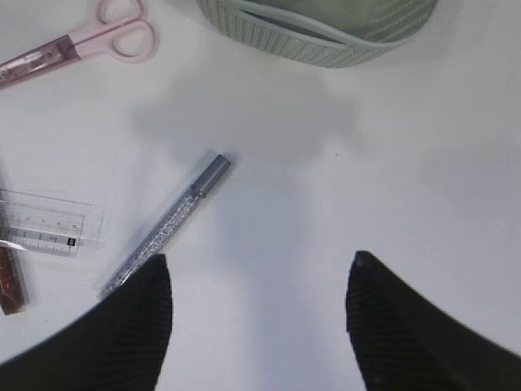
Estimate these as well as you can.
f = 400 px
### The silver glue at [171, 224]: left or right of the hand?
left

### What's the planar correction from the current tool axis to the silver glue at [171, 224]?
left 5.8 cm and down 7.1 cm

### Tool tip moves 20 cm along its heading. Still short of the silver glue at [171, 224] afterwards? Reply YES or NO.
NO

